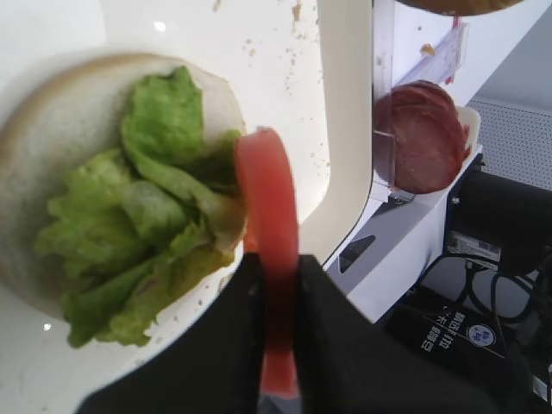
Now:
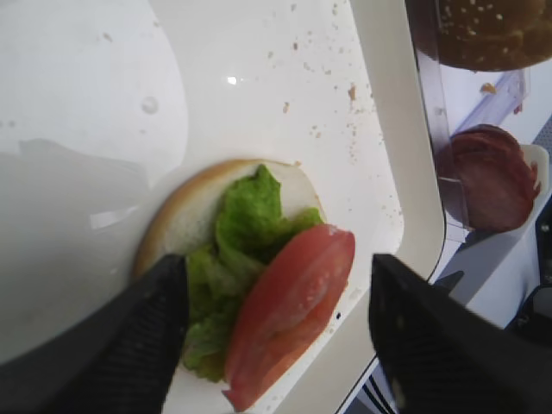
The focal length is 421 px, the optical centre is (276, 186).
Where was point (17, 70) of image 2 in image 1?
out of view
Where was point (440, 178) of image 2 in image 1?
[374, 131]
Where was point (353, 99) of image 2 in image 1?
[296, 20]
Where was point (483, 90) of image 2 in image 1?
[423, 50]
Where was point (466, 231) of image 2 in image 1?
[389, 191]
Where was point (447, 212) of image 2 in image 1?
[374, 169]
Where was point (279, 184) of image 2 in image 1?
[201, 91]
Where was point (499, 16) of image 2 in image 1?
out of view
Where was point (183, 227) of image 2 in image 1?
[58, 124]
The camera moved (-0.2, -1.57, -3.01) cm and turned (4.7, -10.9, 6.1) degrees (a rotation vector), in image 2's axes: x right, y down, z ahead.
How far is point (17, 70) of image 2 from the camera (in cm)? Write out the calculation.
Match in image 1: out of view, so can't triangulate
Depth by eye ≈ 11.8 cm
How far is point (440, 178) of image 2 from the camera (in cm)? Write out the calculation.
Match in image 1: (374, 131)
Lens distortion: small
Corrected for the turn = (374, 131) rotated by (-4.7, 10.9, -6.1) degrees = (457, 148)
Shift in y = 148 − 178 = -30 px
Pixels from centre = 148 − 186 = -38 px
Depth = (focal length × move down − pixels from centre × move ahead) ÷ shift = (421 × (-1.57) − (-38) × (-3.01)) ÷ (-30) = (-660.97 − 114.38) ÷ (-30) = -775.35 ÷ (-30) = 25.8 cm
